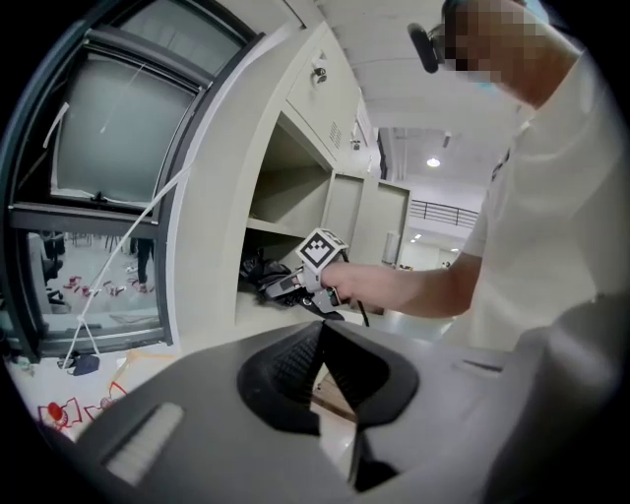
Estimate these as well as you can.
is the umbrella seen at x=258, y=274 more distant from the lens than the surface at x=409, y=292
yes
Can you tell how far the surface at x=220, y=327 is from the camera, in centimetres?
approx. 21.2 cm
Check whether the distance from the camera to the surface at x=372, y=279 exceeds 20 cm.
yes
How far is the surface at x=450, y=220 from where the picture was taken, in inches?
approx. 202.1 in
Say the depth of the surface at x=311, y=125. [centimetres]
approx. 29.2 cm
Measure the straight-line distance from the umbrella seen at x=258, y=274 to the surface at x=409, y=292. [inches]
approx. 12.9 in
